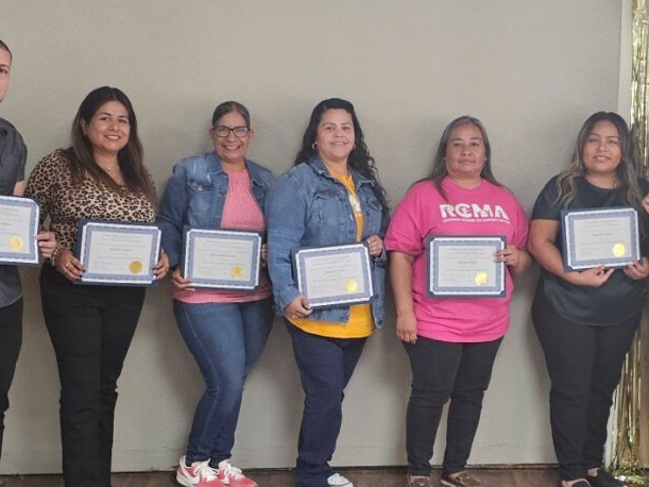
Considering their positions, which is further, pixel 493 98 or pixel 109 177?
pixel 493 98

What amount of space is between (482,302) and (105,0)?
6.25 ft

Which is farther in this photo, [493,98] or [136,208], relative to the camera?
[493,98]

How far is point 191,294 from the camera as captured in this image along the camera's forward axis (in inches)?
132

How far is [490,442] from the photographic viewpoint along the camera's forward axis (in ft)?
12.4

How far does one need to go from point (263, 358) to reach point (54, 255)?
3.50ft

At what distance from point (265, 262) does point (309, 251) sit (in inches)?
10.6

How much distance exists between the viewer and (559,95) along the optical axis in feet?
12.0

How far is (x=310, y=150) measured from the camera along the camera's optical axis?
3.46m

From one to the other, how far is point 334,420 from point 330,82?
1368 mm

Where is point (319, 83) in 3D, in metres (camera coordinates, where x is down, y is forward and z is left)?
(-0.65, 3.66, 0.02)

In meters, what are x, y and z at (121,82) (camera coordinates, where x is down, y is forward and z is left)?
(-0.64, 3.64, 0.81)

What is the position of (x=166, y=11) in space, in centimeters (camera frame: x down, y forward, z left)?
(-92, 363, 63)

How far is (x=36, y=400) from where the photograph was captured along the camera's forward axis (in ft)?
12.2

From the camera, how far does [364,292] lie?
10.6 feet

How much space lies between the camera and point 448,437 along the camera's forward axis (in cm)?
354

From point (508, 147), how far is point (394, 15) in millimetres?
718

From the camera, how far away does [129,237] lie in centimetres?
304

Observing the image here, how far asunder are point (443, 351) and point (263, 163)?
107 centimetres

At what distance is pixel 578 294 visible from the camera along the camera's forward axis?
132 inches

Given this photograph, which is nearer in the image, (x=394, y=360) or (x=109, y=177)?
(x=109, y=177)
